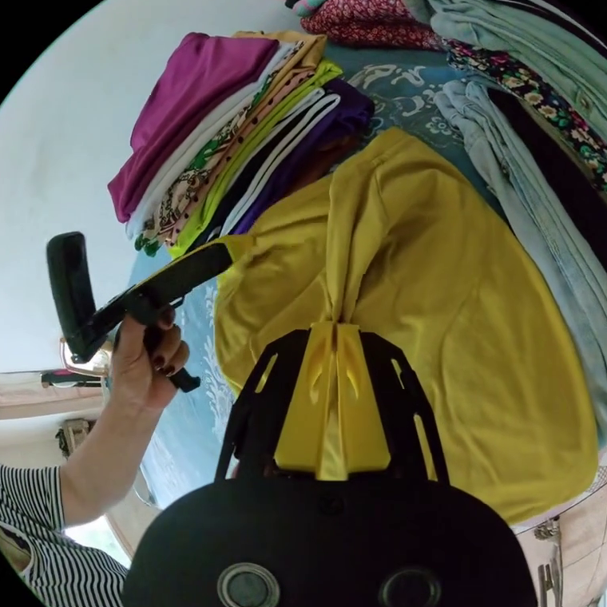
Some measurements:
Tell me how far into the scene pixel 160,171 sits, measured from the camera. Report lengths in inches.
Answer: About 9.4 inches.
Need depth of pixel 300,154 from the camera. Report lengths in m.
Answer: 0.276 metres from the camera.
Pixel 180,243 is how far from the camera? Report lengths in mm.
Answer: About 334 millimetres from the camera.
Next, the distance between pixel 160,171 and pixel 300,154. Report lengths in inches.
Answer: It's about 7.3 inches.
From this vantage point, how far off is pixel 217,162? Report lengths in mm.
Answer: It's roughly 253 millimetres from the lens.
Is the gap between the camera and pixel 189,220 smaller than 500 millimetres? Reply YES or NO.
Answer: YES
